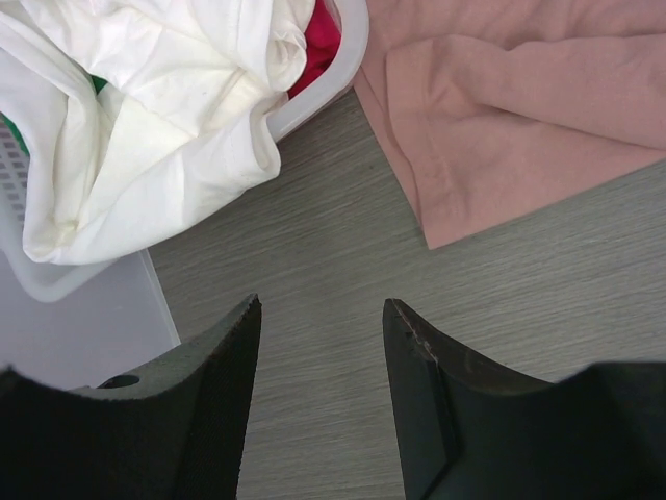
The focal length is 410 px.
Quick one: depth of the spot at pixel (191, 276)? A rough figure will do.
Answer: Approximately 40 centimeters.
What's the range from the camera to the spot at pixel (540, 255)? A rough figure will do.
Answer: Approximately 28 centimeters.
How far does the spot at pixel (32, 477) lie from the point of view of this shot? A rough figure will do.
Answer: Approximately 4 centimeters.
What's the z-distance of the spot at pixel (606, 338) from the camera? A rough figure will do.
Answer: Approximately 27 centimeters.
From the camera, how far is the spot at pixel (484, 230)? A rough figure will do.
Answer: Approximately 29 centimeters.
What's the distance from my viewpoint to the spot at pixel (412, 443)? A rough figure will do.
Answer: Approximately 10 centimeters.
